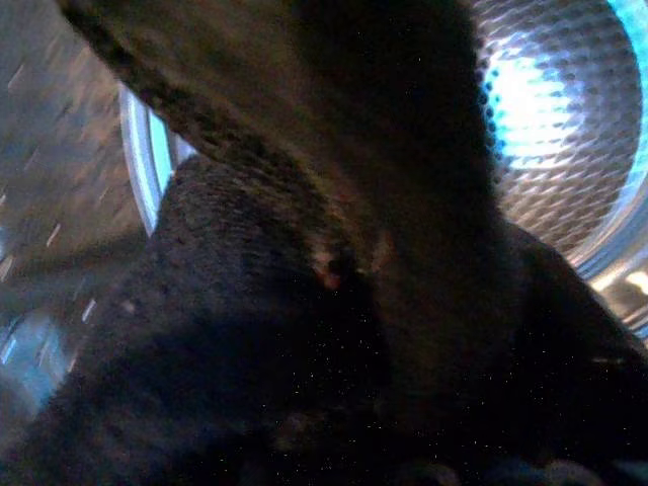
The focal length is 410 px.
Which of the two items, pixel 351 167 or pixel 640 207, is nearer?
pixel 351 167

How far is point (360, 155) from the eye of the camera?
7.2cm

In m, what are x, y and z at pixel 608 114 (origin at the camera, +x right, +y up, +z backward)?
(0.252, 0.110, -0.362)

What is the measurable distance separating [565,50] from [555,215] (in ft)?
0.481

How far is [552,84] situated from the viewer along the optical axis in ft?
1.194

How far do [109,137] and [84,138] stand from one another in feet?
0.063

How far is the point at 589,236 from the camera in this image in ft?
1.276

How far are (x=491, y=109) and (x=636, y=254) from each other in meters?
0.184

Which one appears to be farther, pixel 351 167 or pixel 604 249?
pixel 604 249

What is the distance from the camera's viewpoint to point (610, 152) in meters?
0.369

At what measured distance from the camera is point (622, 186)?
0.371 m

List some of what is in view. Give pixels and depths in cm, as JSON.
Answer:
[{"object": "perforated drum wall", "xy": [547, 111], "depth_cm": 37.1}]

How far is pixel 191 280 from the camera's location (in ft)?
0.214

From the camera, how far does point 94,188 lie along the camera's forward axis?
0.349 m

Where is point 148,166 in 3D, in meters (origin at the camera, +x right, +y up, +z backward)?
(-0.155, 0.063, -0.360)

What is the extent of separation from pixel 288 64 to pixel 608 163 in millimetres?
401

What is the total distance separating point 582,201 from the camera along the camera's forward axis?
384mm
